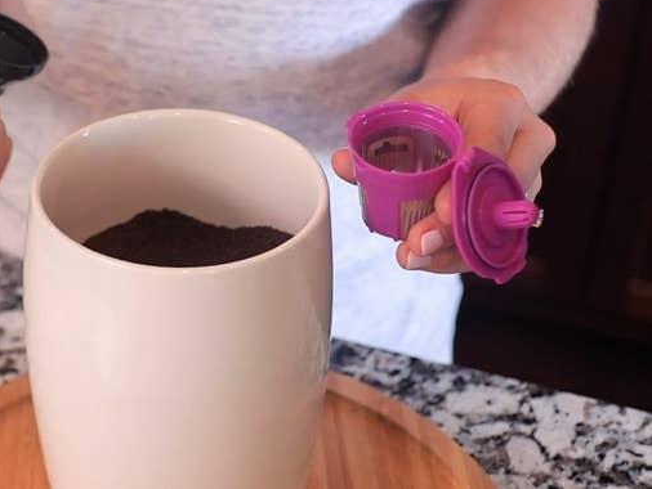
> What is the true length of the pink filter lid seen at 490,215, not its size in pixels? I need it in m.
0.050 m
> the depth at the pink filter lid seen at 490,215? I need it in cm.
62.7 cm
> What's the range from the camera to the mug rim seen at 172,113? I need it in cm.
65.4 cm
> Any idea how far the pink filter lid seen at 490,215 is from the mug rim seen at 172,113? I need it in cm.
12.5 cm
